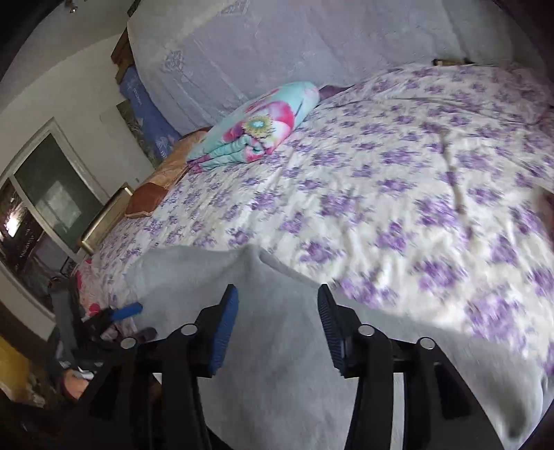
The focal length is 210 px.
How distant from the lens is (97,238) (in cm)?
122.8

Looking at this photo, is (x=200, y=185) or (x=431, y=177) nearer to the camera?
(x=431, y=177)

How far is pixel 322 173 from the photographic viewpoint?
16.31 inches

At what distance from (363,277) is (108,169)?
1.927 meters

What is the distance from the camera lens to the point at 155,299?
0.300 metres

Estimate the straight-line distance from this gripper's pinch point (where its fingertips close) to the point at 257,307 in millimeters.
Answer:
116

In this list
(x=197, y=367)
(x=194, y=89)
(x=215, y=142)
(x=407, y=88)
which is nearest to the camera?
(x=197, y=367)

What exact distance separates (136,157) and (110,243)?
112.4 centimetres

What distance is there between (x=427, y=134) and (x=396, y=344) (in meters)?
0.481

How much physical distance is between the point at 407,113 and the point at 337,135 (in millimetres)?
214

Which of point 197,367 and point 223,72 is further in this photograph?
point 223,72

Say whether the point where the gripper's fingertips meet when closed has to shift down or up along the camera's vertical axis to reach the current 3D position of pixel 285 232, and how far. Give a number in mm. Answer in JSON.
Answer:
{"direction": "up", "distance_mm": 42}

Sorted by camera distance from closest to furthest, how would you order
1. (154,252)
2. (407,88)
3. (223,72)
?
1. (154,252)
2. (407,88)
3. (223,72)

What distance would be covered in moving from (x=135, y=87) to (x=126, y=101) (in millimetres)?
215

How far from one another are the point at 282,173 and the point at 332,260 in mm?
277

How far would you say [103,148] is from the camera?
1.208 metres

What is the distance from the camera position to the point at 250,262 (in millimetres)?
285

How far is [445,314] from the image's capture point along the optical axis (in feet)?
0.499

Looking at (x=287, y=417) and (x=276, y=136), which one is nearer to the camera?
(x=287, y=417)

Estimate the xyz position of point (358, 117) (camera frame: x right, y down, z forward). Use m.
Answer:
(0.237, -0.348, 0.528)

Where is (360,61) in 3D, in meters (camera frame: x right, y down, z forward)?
(0.291, -0.612, 0.519)

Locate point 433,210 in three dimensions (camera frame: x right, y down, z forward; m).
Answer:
(0.212, -0.035, 0.235)

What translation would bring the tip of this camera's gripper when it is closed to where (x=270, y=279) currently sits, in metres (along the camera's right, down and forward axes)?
(-0.010, 0.014, 0.118)

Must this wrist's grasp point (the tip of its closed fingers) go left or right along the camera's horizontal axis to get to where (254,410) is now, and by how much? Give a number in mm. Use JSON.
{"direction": "left", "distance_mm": 23}

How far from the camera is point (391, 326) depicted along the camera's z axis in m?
0.175

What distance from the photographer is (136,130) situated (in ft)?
4.509

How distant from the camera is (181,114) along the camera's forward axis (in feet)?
3.294
